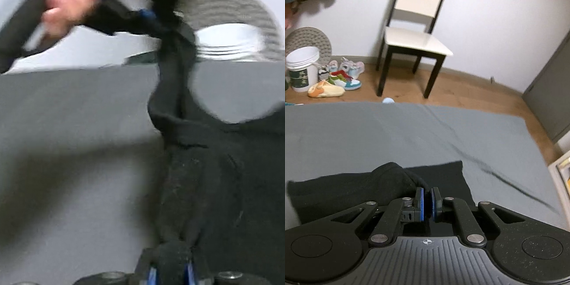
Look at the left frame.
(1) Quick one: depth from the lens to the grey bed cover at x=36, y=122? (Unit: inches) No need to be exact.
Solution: ~24 in
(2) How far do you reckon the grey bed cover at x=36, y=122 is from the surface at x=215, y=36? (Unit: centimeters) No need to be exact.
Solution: ~94 cm
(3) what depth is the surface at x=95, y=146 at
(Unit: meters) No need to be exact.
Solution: ~0.51 m
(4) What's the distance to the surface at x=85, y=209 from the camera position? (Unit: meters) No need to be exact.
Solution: ~0.41 m
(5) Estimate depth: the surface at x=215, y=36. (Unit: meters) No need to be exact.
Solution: ~1.37 m
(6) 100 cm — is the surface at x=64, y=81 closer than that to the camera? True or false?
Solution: true
